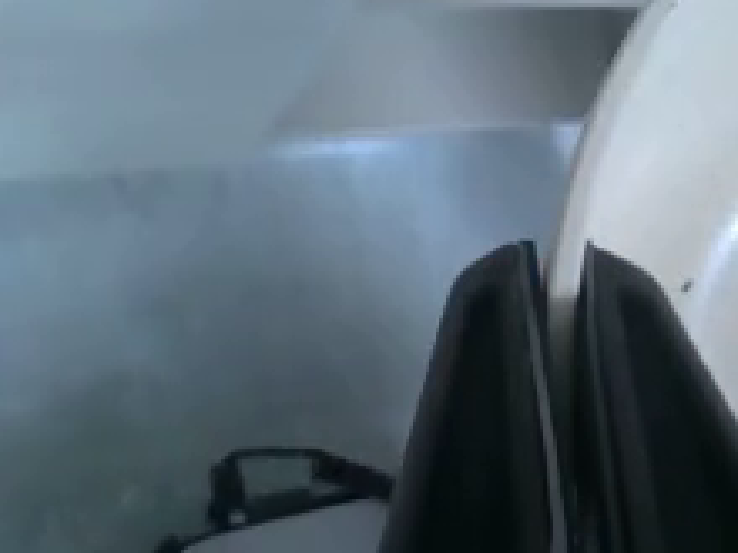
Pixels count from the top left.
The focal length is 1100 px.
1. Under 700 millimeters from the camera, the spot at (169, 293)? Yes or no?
No.
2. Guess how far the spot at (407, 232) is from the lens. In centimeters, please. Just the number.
113.2
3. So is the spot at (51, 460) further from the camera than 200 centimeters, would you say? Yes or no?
No.
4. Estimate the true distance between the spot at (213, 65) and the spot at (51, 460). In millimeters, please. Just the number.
437
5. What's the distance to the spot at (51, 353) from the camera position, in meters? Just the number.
1.002
